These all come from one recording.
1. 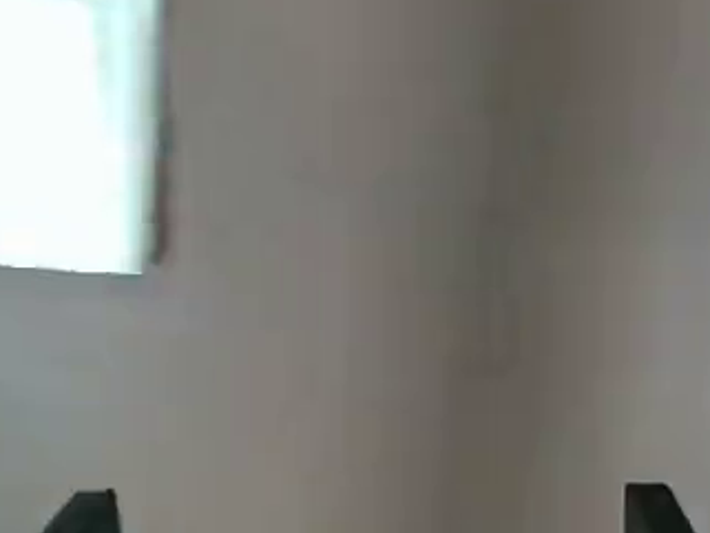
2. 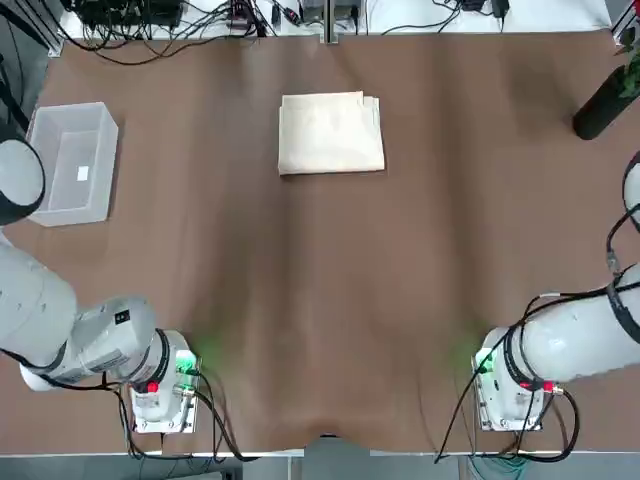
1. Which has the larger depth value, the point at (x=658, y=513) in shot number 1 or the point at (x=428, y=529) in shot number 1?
point at (x=428, y=529) in shot number 1
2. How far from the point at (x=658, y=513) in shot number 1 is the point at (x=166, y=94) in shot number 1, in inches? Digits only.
22.0
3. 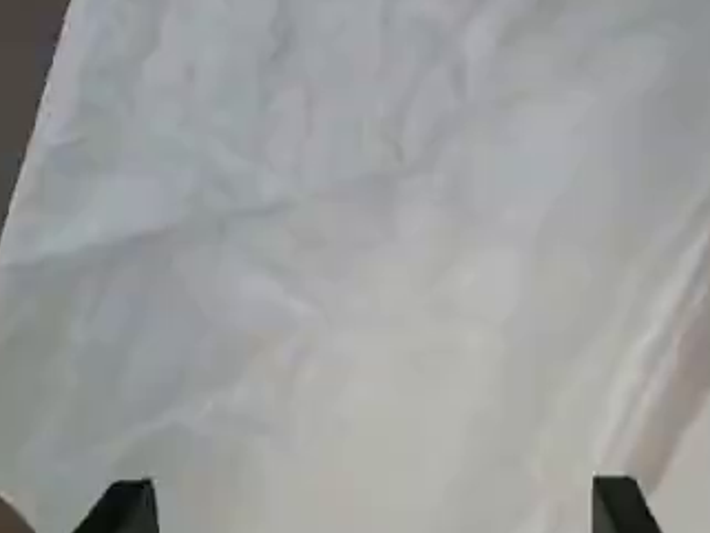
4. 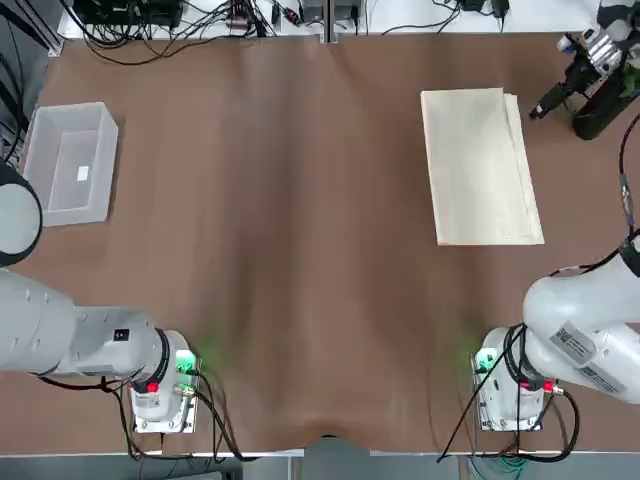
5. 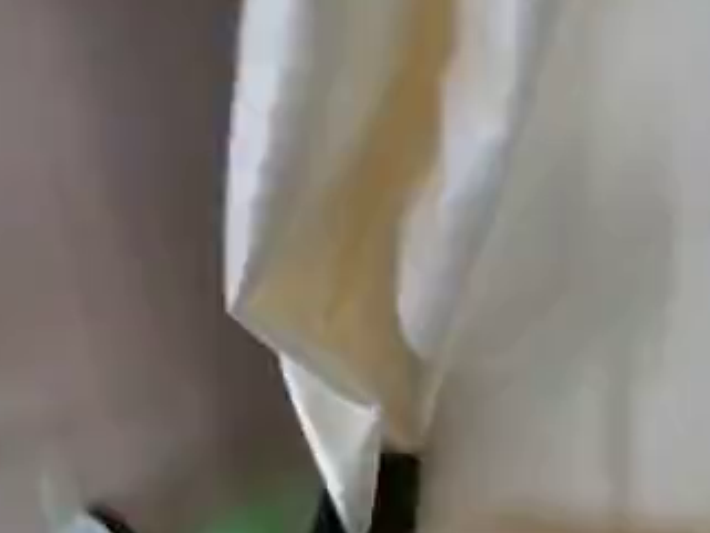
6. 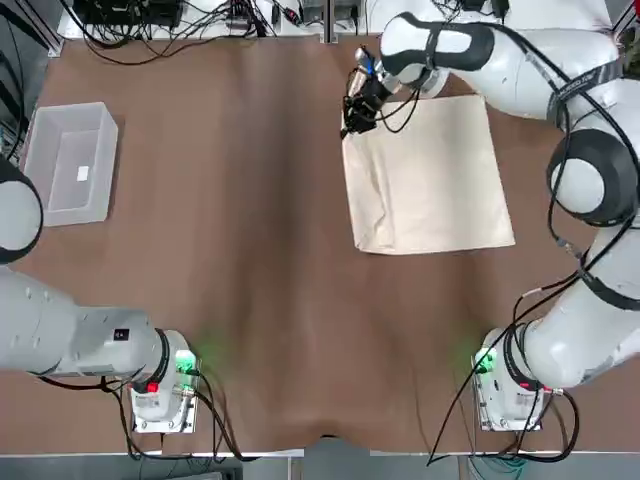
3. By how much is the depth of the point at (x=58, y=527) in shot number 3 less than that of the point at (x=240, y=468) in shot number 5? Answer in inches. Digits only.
5.0
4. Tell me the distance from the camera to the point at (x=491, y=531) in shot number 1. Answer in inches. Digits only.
26.0
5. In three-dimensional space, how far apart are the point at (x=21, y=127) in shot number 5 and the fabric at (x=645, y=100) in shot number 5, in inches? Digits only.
19.9
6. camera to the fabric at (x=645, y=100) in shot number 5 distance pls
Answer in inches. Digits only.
8.3
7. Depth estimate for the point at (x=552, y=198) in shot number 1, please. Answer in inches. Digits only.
23.8
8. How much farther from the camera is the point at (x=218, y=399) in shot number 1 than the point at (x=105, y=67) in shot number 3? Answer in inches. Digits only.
10.1
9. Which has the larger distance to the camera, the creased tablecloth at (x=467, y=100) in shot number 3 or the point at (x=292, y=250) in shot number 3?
point at (x=292, y=250) in shot number 3
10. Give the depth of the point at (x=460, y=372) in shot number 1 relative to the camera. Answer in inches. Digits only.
25.2
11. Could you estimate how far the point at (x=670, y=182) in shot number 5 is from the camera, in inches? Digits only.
8.5
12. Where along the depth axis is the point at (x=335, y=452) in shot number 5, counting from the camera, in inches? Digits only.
6.1
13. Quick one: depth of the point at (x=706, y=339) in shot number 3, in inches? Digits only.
10.1
